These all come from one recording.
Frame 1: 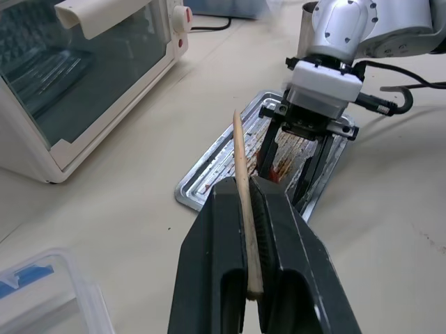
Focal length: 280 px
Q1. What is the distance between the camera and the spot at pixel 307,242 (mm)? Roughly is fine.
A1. The camera depth at the spot at pixel 307,242 is 65 millimetres.

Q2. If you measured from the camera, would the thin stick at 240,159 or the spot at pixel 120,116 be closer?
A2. Weighing the thin stick at 240,159 against the spot at pixel 120,116 for camera distance, the nearer is the thin stick at 240,159.

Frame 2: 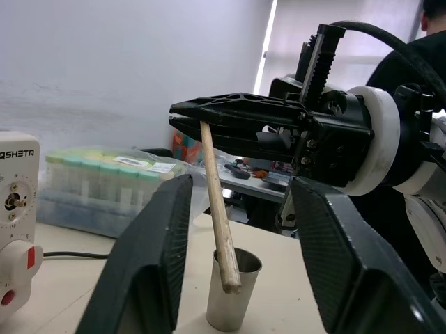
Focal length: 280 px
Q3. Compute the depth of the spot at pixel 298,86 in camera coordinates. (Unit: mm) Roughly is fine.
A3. From where the picture was taken, the spot at pixel 298,86 is about 216 millimetres away.

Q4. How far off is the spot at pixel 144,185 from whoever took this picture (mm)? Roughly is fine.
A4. Relative to the camera, the spot at pixel 144,185 sits at a depth of 483 millimetres.

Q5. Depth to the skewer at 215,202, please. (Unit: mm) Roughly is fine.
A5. Along the camera's viewing axis, the skewer at 215,202 is 99 millimetres out.

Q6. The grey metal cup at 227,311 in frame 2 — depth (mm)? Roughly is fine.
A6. The camera depth at the grey metal cup at 227,311 in frame 2 is 322 millimetres.

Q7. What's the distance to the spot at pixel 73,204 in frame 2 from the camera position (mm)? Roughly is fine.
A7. The photo places the spot at pixel 73,204 in frame 2 at a depth of 502 millimetres.

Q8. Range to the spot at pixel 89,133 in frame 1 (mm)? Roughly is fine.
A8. Measured from the camera, the spot at pixel 89,133 in frame 1 is 299 millimetres away.

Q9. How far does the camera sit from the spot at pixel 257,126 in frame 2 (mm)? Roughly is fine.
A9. The spot at pixel 257,126 in frame 2 appears at a camera distance of 158 millimetres.

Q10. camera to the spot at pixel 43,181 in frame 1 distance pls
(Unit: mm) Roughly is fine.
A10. Relative to the camera, the spot at pixel 43,181 in frame 1 sits at a depth of 287 millimetres.

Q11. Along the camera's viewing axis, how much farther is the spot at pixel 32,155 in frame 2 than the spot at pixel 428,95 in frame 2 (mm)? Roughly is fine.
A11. Compared with the spot at pixel 428,95 in frame 2, the spot at pixel 32,155 in frame 2 is farther from the lens by 95 millimetres.

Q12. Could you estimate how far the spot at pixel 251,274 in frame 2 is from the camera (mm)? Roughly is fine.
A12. The spot at pixel 251,274 in frame 2 sits 310 millimetres from the camera.

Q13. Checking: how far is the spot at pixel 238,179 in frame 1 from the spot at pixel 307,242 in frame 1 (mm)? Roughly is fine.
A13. The Euclidean distance from the spot at pixel 238,179 in frame 1 to the spot at pixel 307,242 in frame 1 measures 35 millimetres.

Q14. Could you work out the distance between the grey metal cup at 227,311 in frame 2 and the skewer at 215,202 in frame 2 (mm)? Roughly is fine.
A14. Going straight from the grey metal cup at 227,311 in frame 2 to the skewer at 215,202 in frame 2 covers 274 millimetres.

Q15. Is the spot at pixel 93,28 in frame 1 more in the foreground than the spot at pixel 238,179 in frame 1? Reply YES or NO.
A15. NO

